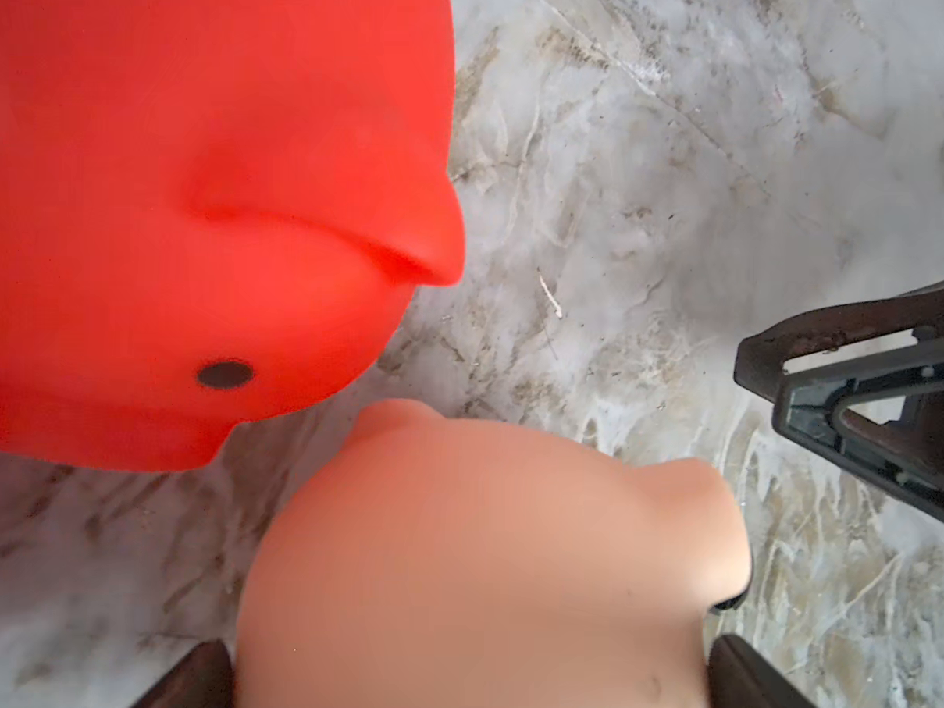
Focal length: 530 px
Prompt: Can you tell how far the red piggy bank @ 96,104 is from the camera (inches)? Leave out the unit.
Response: 2.3

Prompt: how much left or right till im lined up with the red piggy bank @ 96,104
Answer in inches. Leave out the unit. Positive means right.
Response: -1.7

Prompt: how much up/down does the arm need to go, in the tool frame, to face the red piggy bank @ 96,104 straight on
Answer in inches. Leave out the unit. Count up as positive.
Response: +3.4

